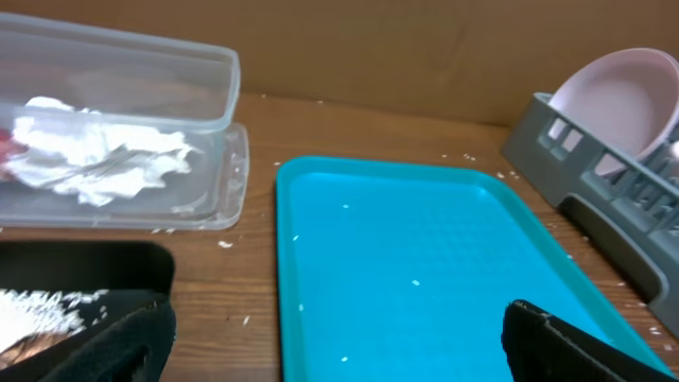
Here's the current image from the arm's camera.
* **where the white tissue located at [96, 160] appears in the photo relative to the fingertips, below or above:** above
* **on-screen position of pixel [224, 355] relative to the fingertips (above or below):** below
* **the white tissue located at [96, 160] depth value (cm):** 27.1
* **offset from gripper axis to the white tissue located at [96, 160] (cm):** 19.4 to the left; 2.5 down
